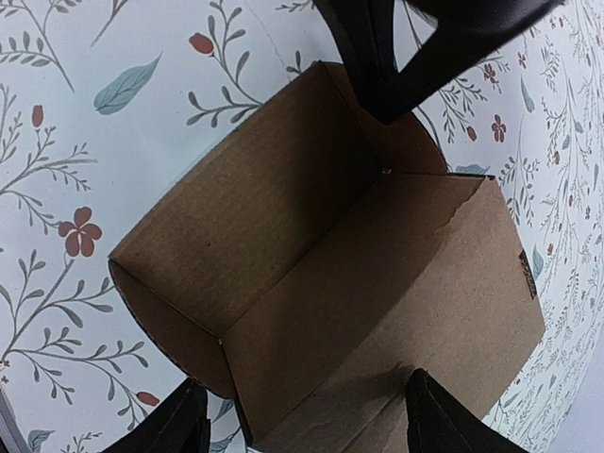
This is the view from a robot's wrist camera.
The distance from the camera to the point at (206, 410) is 9.0 centimeters.
The distance between the lens and the point at (44, 339) is 10.0 centimeters.
In camera coordinates, the point at (192, 326) has a depth of 11.5 centimeters.
The distance from the point at (44, 339) to the point at (192, 326) is 7.0 centimeters.
The camera depth at the point at (72, 156) is 9.7 centimeters.
The distance from the camera to the point at (311, 186) comes out to 12.6 centimeters.
